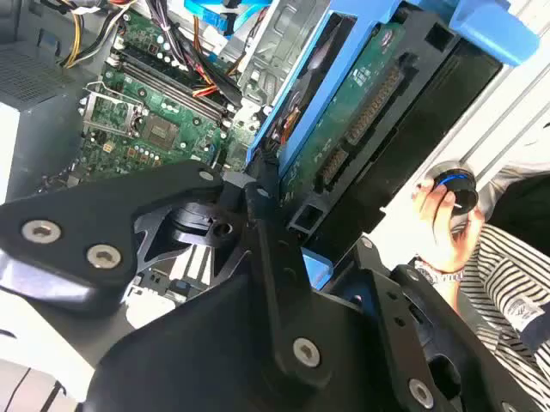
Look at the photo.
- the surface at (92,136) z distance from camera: 45.8 cm
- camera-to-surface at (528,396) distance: 8.2 cm
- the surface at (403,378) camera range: 6.7 cm
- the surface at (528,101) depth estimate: 44.1 cm
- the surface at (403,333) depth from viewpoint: 7.9 cm
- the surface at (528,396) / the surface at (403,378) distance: 4.1 cm
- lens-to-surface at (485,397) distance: 7.7 cm
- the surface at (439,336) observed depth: 9.8 cm
